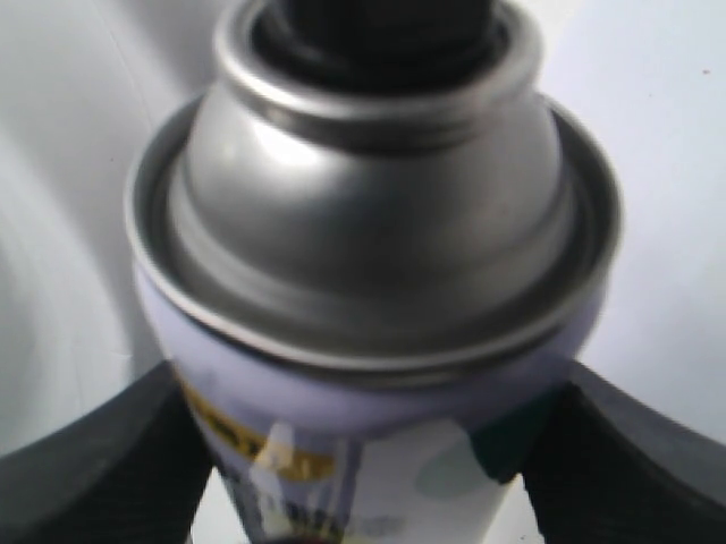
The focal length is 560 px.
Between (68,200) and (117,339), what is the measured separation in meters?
0.286

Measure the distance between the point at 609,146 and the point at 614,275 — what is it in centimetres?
4.2

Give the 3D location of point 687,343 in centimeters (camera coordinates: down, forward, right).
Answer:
(2.8, 16.3, 9.5)

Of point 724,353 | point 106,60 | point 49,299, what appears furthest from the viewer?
point 49,299

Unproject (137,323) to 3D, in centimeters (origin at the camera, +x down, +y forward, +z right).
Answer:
(12.1, 88.4, -35.1)

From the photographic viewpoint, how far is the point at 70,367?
0.982m

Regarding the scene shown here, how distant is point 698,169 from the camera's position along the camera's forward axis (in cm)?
15.9

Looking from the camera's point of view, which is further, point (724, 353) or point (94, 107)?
point (94, 107)

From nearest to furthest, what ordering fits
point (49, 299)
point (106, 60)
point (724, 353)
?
1. point (724, 353)
2. point (106, 60)
3. point (49, 299)

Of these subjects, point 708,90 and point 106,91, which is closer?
point 708,90

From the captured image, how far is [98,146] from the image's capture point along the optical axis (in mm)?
680

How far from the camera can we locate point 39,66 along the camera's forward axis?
60.1 centimetres

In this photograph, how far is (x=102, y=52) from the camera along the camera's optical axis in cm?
60.8

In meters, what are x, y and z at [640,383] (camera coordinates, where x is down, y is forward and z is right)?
(0.043, 0.176, 0.087)

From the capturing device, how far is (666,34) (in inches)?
6.55

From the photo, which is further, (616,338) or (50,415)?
(50,415)

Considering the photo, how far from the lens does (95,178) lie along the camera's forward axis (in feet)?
2.325

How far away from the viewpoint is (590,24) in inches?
7.43

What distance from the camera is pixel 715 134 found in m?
0.155

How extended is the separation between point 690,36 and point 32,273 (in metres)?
0.886

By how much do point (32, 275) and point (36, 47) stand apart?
380 mm

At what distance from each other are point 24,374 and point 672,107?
1.074 m
